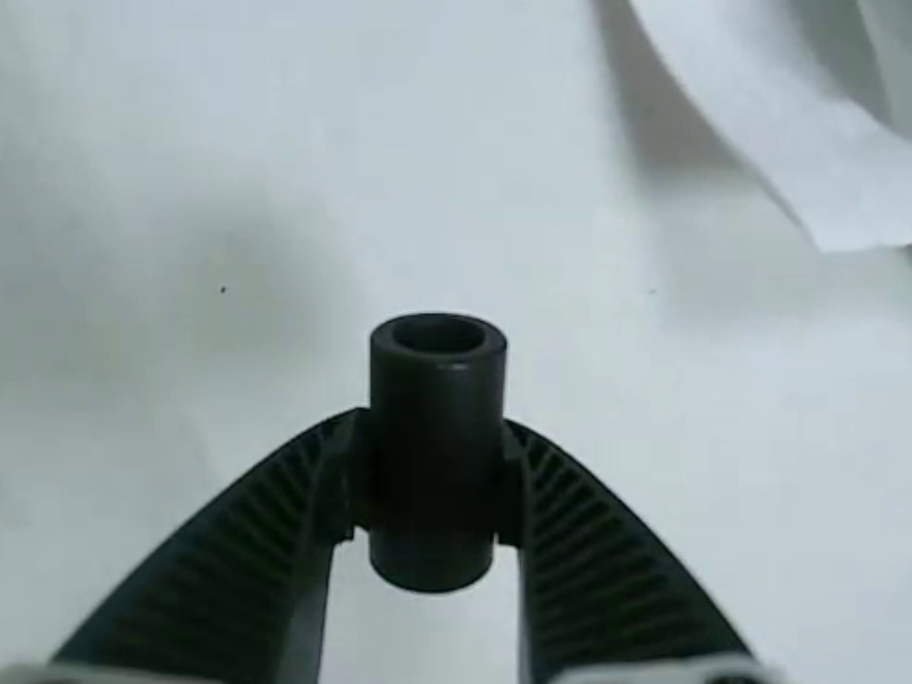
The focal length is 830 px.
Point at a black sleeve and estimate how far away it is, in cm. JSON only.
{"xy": [435, 375], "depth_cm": 11.7}
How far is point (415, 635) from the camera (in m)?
0.186
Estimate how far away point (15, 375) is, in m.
0.166
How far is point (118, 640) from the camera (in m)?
0.085
